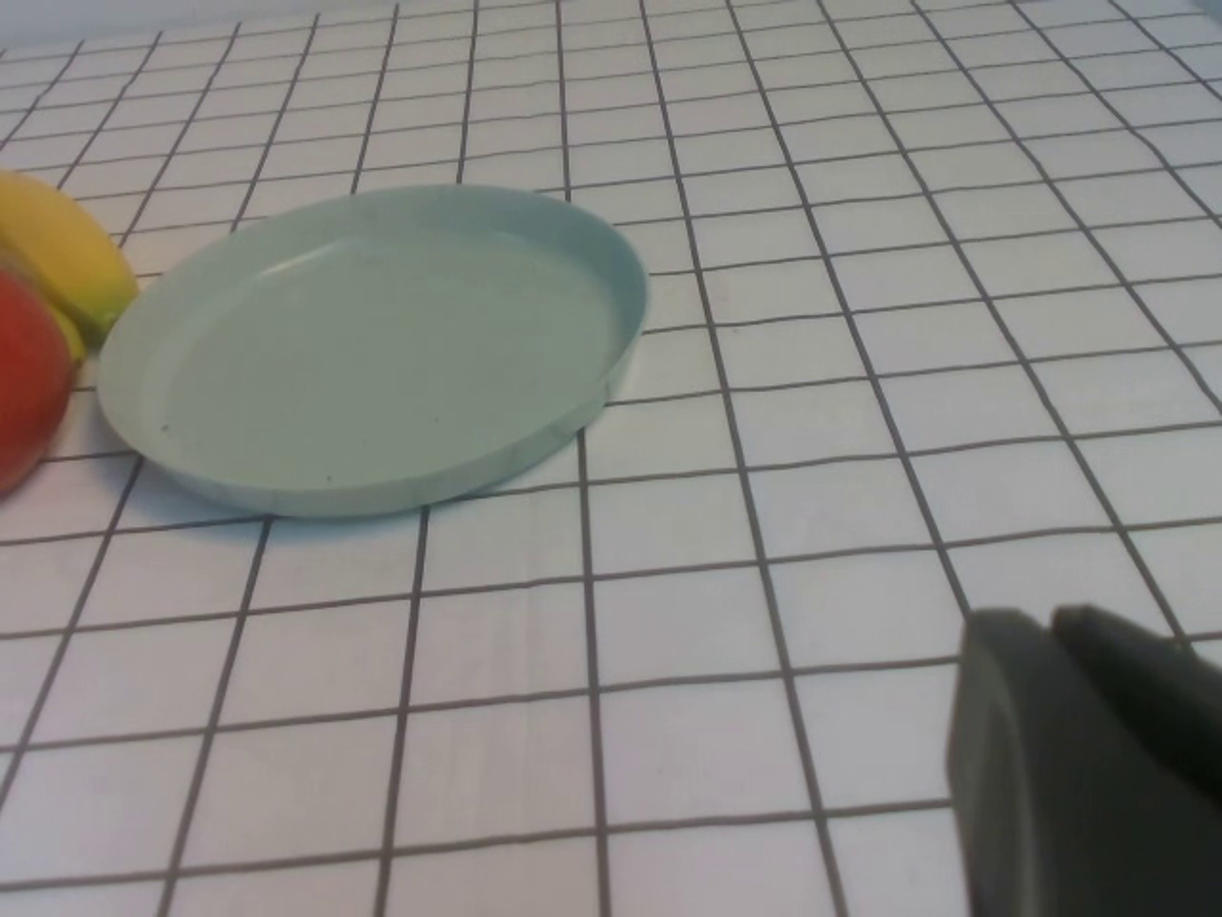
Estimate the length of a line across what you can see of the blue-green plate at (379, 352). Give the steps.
Physical size ≈ 19.4 cm
Edge pixels: (100, 399), (644, 308)
Size in the image = √((644 − 100)² + (399 − 308)²) = 552 px
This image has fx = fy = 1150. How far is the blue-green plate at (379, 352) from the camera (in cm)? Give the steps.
Depth = focal length × physical size / size in the image = 1150 × 19.4 / 552 = 40.4 cm
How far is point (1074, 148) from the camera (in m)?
0.531
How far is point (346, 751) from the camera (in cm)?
29.9
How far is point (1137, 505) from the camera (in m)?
0.344
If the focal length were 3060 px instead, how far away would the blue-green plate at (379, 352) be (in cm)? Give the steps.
Depth = focal length × physical size / size in the image = 3060 × 19.4 / 552 = 107.5 cm
